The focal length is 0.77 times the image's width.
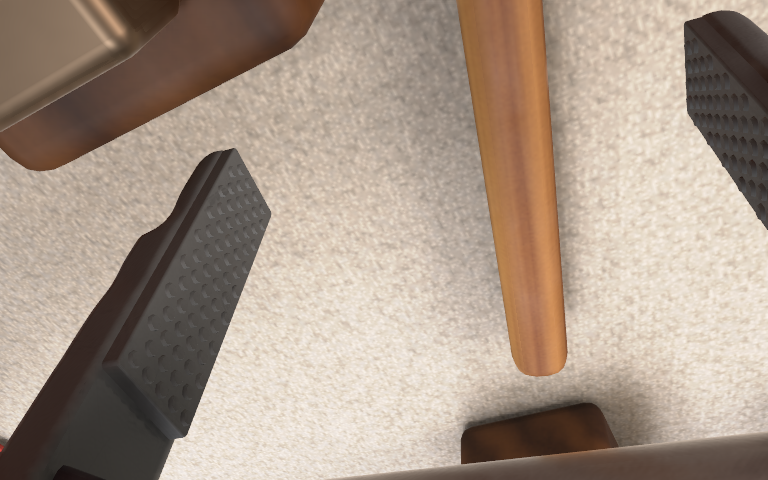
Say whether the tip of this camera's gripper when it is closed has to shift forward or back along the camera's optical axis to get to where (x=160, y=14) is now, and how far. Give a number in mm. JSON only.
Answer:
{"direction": "back", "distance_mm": 23}

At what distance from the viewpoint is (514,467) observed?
4.8 cm

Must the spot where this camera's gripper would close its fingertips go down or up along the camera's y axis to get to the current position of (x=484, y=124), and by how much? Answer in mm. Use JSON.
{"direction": "up", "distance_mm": 20}

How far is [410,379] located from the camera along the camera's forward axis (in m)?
0.403

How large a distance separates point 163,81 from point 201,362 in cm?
7.1

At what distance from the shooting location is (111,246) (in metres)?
0.352

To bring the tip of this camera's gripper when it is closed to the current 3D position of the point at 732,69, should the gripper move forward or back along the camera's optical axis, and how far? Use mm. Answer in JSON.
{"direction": "back", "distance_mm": 40}

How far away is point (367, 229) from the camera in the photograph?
32.6 centimetres

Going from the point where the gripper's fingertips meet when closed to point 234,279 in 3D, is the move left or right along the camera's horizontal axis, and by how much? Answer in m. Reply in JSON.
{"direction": "left", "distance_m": 0.050}

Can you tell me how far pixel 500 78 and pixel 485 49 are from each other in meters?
0.012

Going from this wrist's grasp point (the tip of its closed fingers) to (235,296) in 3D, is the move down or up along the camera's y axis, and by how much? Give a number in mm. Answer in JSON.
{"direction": "down", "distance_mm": 39}

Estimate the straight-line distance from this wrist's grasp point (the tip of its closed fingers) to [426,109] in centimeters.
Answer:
14.0

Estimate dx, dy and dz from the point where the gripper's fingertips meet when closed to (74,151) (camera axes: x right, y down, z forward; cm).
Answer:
(-10.0, 0.2, 2.0)

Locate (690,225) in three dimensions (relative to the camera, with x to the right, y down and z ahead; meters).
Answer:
(0.157, -0.007, 0.306)

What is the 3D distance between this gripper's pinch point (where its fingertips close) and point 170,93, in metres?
0.069

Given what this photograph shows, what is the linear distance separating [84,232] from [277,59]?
166 mm

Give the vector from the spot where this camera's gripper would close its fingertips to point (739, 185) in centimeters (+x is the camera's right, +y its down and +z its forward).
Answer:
(4.9, 1.6, -3.5)

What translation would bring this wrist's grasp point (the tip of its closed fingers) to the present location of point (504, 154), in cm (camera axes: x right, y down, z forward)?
(3.3, -0.8, 9.8)

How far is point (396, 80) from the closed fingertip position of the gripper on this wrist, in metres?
0.137

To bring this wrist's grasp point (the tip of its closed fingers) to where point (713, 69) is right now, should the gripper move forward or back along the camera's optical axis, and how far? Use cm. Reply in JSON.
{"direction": "back", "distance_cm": 3.2}
